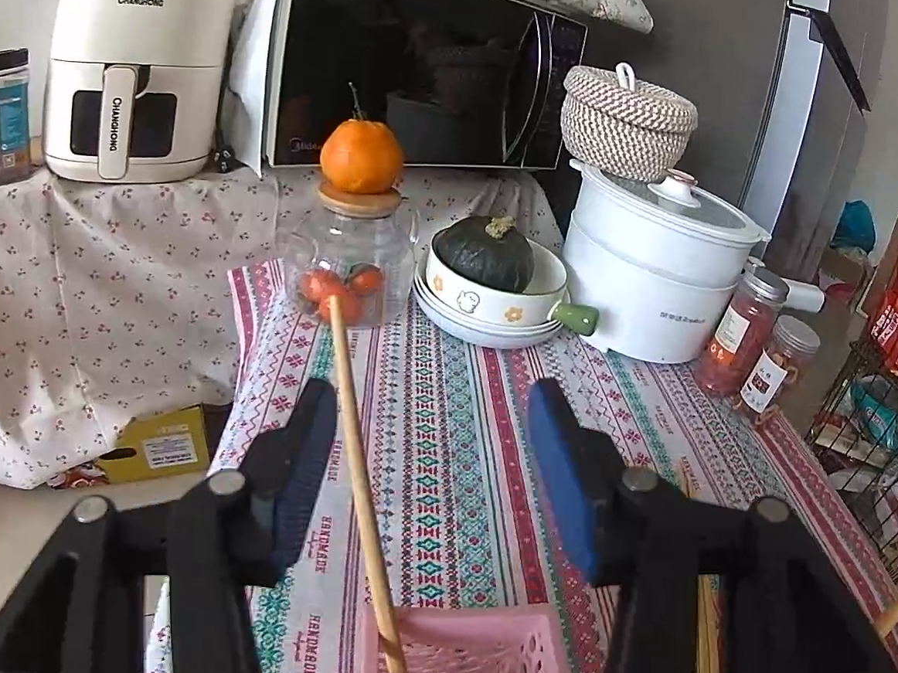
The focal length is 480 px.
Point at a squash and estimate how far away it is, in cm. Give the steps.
Pixel: (483, 250)
Edges: (439, 233), (534, 263)
Size in pixels = √((534 - 439)² + (263 - 233)²) = 100 px
Actual size ≈ 10.0 cm
Depth = focal length × actual size / size in pixels = 480 × 10.0 / 100 = 48.0 cm
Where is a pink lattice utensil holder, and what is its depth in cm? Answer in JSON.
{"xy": [488, 672], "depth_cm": 17.3}
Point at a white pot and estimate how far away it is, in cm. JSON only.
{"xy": [676, 229], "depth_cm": 41.1}
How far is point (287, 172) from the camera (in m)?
0.551
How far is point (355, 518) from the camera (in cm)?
27.9
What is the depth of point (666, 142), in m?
0.467
